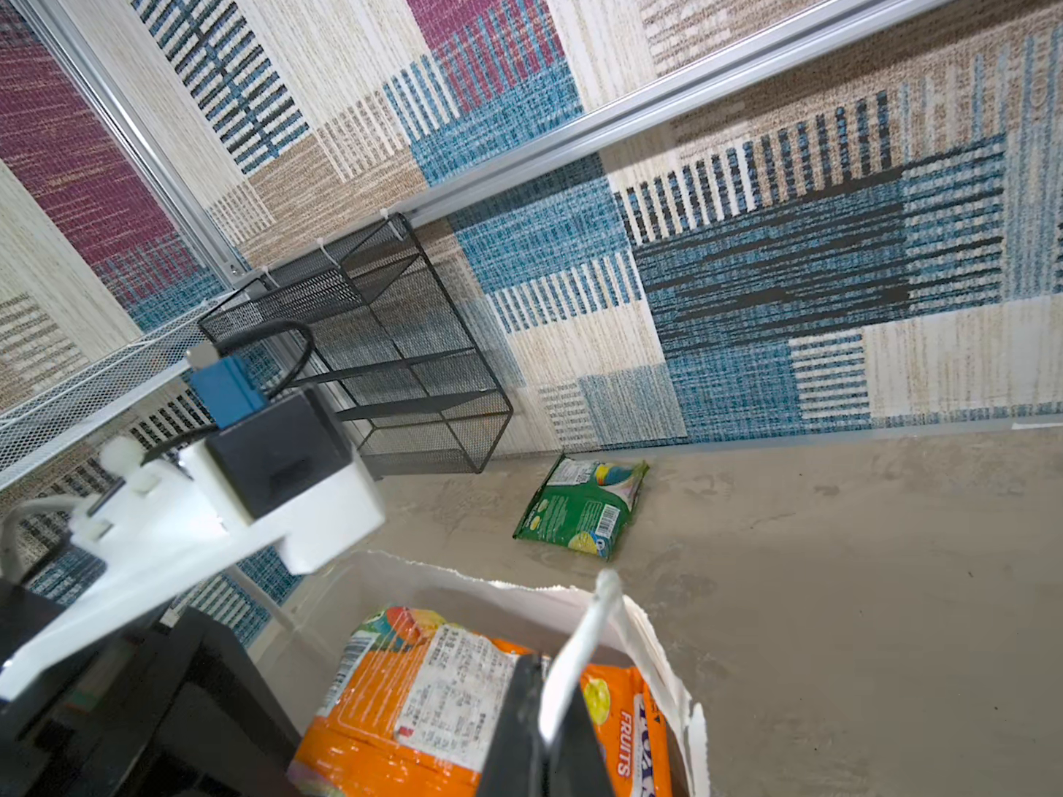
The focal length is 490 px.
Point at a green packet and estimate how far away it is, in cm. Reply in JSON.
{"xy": [585, 498], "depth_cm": 59.9}
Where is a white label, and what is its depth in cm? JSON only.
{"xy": [454, 701], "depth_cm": 18.3}
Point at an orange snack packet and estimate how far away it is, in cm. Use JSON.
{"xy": [390, 756], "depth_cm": 16.5}
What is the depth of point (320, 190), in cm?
66.3
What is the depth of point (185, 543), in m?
0.129
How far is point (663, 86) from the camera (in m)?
0.418
